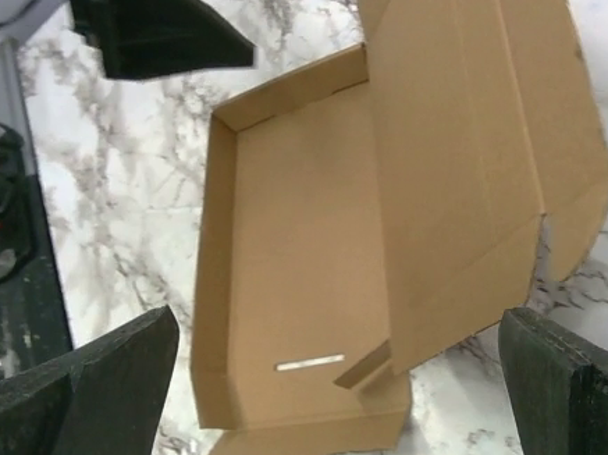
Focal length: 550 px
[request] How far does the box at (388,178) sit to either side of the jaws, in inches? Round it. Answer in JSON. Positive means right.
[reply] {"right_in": 1}
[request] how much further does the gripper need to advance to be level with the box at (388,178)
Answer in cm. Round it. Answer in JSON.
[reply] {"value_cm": 14}
